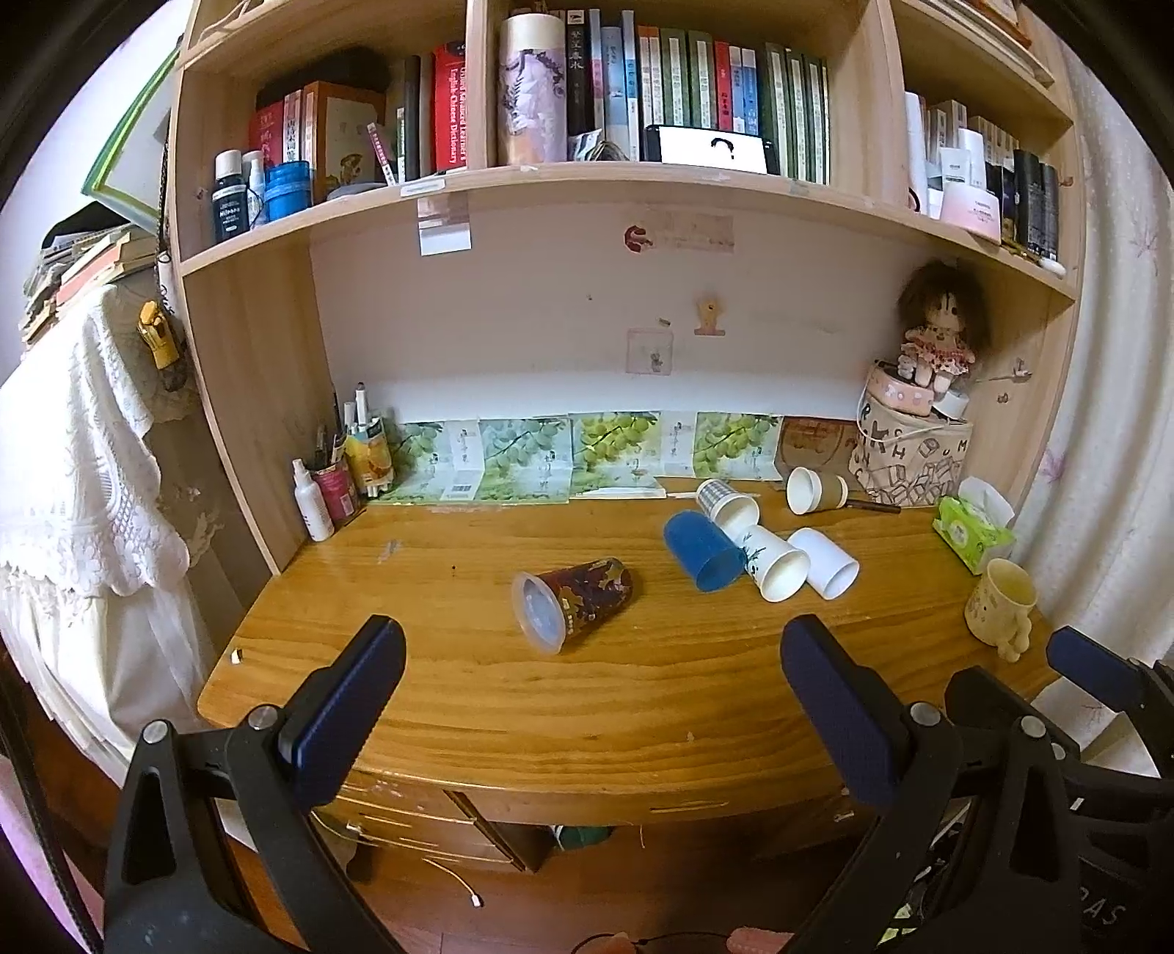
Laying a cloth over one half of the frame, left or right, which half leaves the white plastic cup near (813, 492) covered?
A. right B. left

A

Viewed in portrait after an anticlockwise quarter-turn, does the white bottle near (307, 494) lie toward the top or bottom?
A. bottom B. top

A

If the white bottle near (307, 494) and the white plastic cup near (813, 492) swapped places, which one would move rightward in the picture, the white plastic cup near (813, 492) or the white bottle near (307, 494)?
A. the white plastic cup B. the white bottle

B

